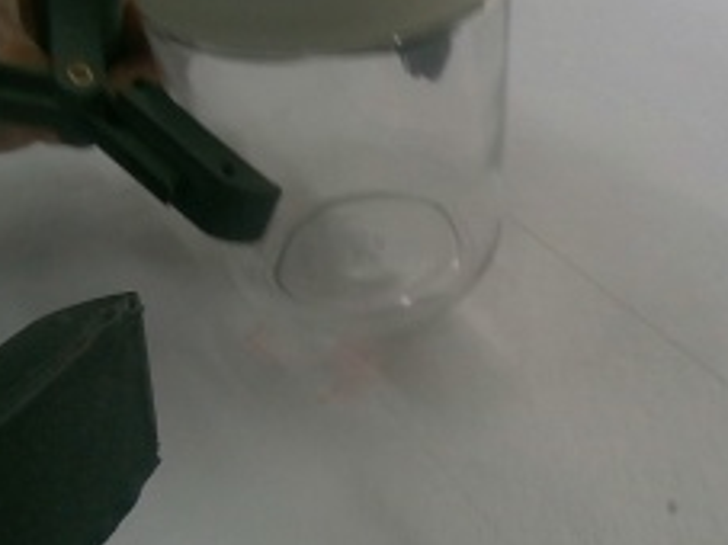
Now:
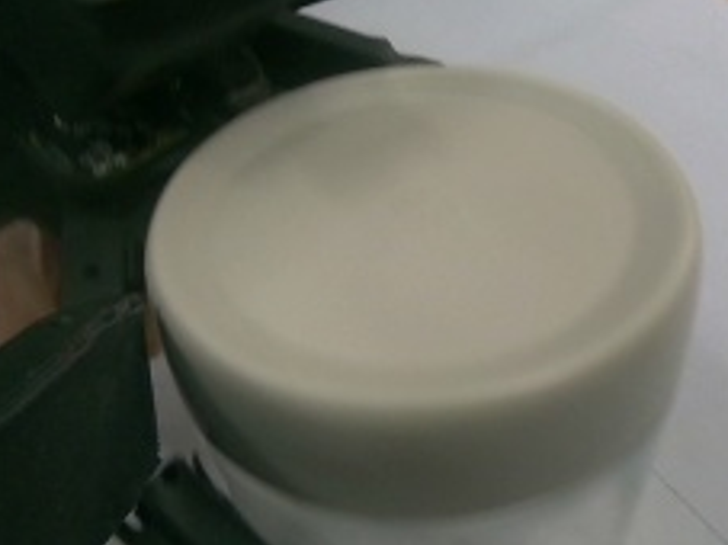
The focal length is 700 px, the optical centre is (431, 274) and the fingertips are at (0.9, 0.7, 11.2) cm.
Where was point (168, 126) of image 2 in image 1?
out of view
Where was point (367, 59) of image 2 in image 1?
out of view
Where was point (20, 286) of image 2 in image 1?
[7, 31]
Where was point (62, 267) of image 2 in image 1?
[42, 7]
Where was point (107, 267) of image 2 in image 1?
out of view
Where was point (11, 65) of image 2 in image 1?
out of view
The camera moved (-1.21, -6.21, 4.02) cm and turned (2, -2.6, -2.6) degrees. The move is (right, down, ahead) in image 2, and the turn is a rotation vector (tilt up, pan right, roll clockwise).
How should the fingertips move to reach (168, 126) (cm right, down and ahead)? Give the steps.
Same point in image 1: out of view, so can't triangulate
Estimated depth ~ 13.1 cm
Right of the camera = (x - centre x) * depth / focal length = (168 - 431) * 13.1 / 700 = -4.9 cm
Down from the camera = (y - centre y) * depth / focal length = (126 - 274) * 13.1 / 700 = -2.8 cm
Offset = (right, down, depth) - fingertips = (-4.9, -2.8, 13.1) - (0.9, 0.7, 11.2) = (-5.8, -3.5, 1.9) cm
Would closing now pinch that exact spot? no
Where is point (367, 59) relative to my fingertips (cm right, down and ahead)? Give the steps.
Same point in image 1: out of view, so can't triangulate
Estimated depth ~ 15.6 cm
Right of the camera = (x - centre x) * depth / focal length = (367 - 431) * 15.6 / 700 = -1.4 cm
Down from the camera = (y - centre y) * depth / focal length = (59 - 274) * 15.6 / 700 = -4.8 cm
Offset = (right, down, depth) - fingertips = (-1.4, -4.8, 15.6) - (0.9, 0.7, 11.2) = (-2.3, -5.5, 4.4) cm
Would closing now pinch that exact spot? no
